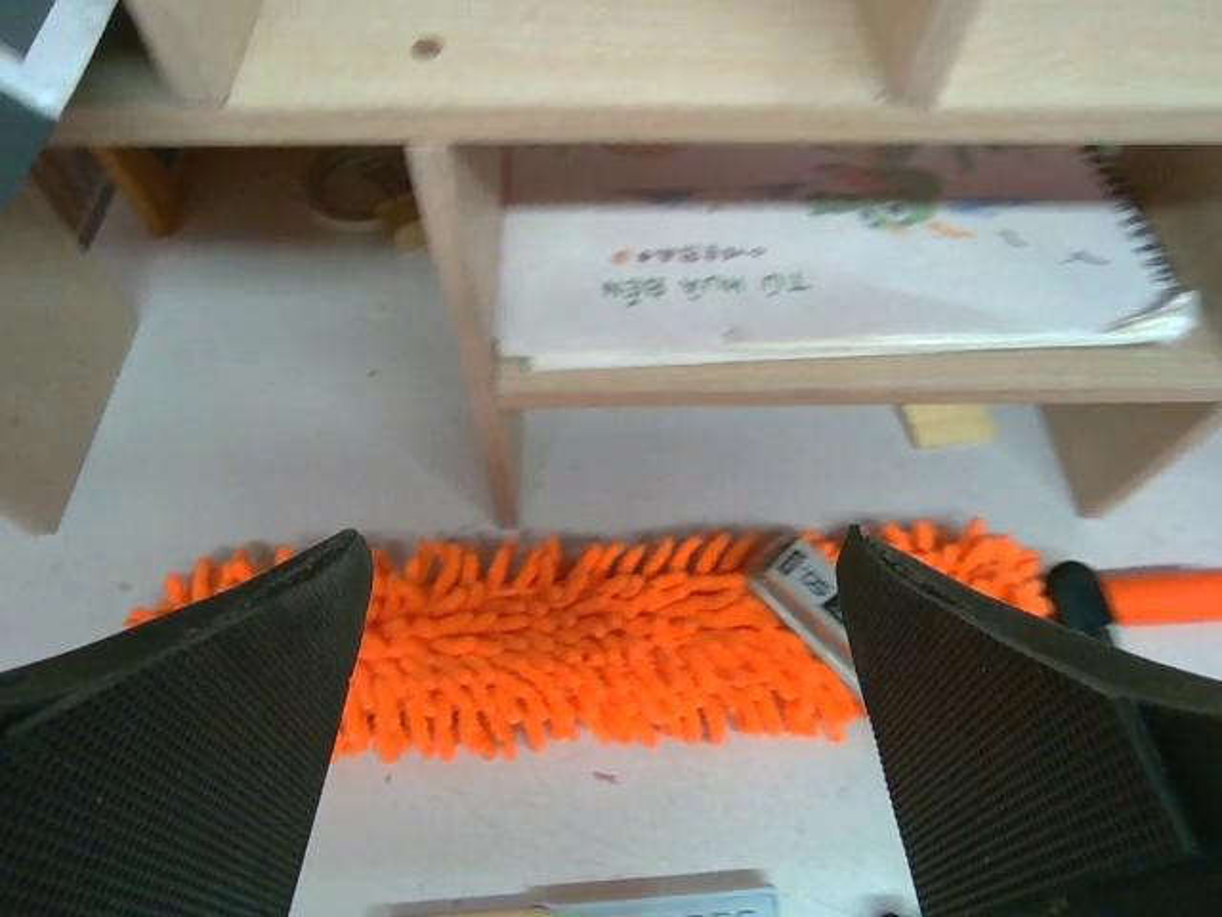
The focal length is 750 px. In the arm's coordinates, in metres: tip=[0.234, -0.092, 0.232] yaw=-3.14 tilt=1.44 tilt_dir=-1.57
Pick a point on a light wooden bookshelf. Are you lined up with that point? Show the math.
Light wooden bookshelf: at (455, 81)
Going straight down, the gripper lands at: (596, 765)
Error right in the picture ≈ -0.041 m
Error up in the picture ≈ 0.124 m
Picture right, in the arm's axes = (cos(yaw), sin(yaw)) = (cos(-3.14), sin(-3.14)) = (-1.000, -0.002)
Picture up, in the arm's axes = (-sin(yaw), cos(yaw)) = (0.002, -1.000)
Move = error right * picture right + error up * picture up = -0.041 * (-1.000, -0.002) + 0.124 * (0.002, -1.000) = (0.041, -0.124) m
Goal = tip + move = (0.234, -0.092) + (0.041, -0.124) = (0.275, -0.216) m
Length of the move = sqrt(0.041^2 + (-0.124)^2) = 0.131 m
Lined up (within 0.02 m)? 0.131 >= 0.02, so no
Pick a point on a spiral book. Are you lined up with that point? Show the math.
Spiral book: at (652, 256)
Going straight down, the gripper lands at: (596, 765)
Error right in the picture ≈ 0.020 m
Error up in the picture ≈ 0.178 m
Picture right, in the arm's axes = (cos(yaw), sin(yaw)) = (cos(-3.14), sin(-3.14)) = (-1.000, -0.002)
Picture up, in the arm's axes = (-sin(yaw), cos(yaw)) = (0.002, -1.000)
Move = error right * picture right + error up * picture up = 0.020 * (-1.000, -0.002) + 0.178 * (0.002, -1.000) = (-0.020, -0.178) m
Goal = tip + move = (0.234, -0.092) + (-0.020, -0.178) = (0.214, -0.270) m
Length of the move = sqrt((-0.020)^2 + (-0.178)^2) = 0.179 m
Lined up (within 0.02 m)? 0.179 >= 0.02, so no
